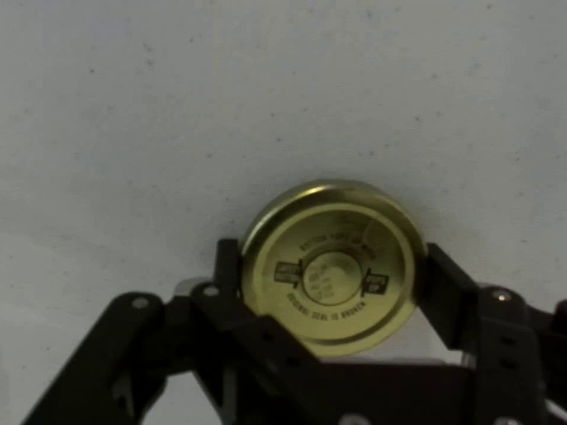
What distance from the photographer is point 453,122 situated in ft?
0.524

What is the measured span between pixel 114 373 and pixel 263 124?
9.6 centimetres

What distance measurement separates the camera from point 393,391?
0.089 meters

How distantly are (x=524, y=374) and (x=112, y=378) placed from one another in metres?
0.081

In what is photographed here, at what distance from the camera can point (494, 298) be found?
0.125 meters

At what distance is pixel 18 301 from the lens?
0.545ft

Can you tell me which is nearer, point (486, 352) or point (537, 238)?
point (486, 352)

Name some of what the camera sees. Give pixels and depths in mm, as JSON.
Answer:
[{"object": "golden metal lid", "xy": [334, 271], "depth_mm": 147}]

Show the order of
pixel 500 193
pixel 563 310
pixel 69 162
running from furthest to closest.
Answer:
pixel 500 193
pixel 69 162
pixel 563 310

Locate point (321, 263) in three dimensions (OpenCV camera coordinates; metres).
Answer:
(0.012, 0.017, 0.146)

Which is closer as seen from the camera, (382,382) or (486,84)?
(382,382)

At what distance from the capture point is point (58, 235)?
0.520ft

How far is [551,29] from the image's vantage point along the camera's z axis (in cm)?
15.1

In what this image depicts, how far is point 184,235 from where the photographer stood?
0.164 m

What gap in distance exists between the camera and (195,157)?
0.505 feet

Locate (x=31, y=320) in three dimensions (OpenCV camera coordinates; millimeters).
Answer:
(-103, 44, 170)

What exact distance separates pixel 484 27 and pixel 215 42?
0.292ft

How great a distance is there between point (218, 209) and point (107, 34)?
0.228 ft
